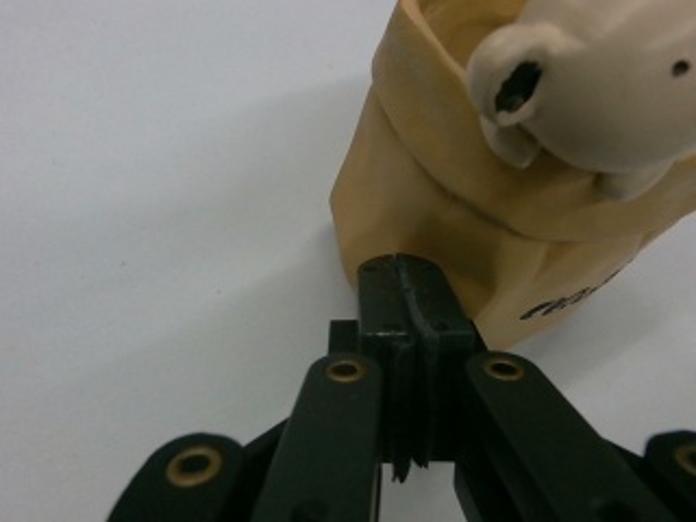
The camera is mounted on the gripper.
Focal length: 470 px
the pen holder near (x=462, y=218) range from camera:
0.084 m.
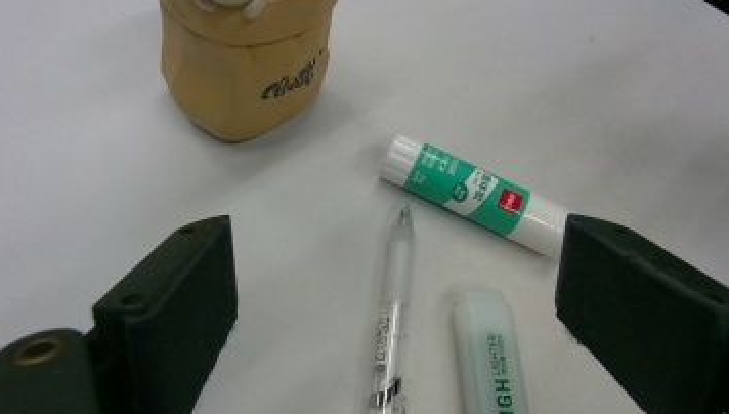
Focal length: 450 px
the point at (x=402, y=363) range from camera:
0.179 m.
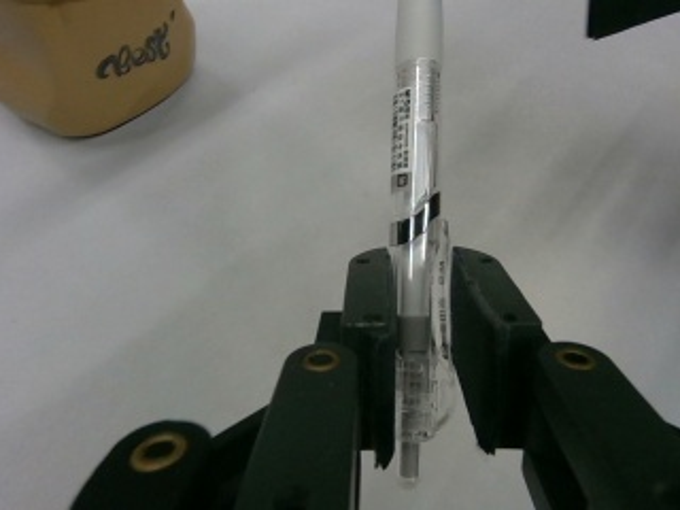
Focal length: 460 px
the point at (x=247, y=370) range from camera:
0.165 m.
